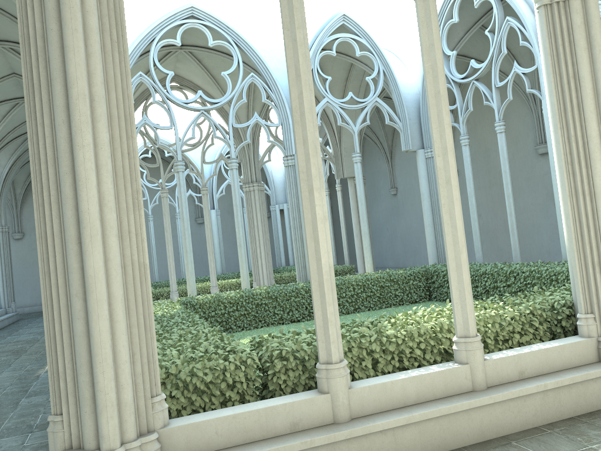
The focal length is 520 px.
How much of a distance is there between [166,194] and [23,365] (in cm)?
730

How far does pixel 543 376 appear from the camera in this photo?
15.2 feet

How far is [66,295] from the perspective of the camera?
3.42m

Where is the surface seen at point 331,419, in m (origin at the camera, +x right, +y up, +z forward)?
(0.24, -1.48, 3.98)

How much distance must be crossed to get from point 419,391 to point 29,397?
6.05 meters

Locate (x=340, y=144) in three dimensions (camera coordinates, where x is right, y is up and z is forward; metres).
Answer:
(1.41, 2.89, 18.52)

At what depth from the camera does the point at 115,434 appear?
3.28 meters

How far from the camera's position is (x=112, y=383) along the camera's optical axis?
331 cm

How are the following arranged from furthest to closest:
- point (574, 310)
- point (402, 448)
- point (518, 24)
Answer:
1. point (518, 24)
2. point (574, 310)
3. point (402, 448)

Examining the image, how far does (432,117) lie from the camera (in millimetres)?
4579

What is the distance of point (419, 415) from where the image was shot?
401cm

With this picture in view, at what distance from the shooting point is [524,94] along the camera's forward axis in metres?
16.0

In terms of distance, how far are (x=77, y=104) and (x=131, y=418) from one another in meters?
2.07

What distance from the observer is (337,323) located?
13.5ft

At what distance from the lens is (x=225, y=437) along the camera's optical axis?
3714mm

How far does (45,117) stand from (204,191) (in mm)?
13512

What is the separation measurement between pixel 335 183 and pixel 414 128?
16633mm

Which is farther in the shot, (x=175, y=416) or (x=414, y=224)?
(x=414, y=224)

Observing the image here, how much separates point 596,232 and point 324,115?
14.3 meters

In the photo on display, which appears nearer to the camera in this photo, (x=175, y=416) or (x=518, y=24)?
(x=175, y=416)

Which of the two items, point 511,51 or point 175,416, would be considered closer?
point 175,416

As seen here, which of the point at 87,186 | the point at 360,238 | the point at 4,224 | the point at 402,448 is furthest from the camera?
the point at 4,224

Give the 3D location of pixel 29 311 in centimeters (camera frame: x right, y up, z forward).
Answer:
(-1364, -432, 2615)
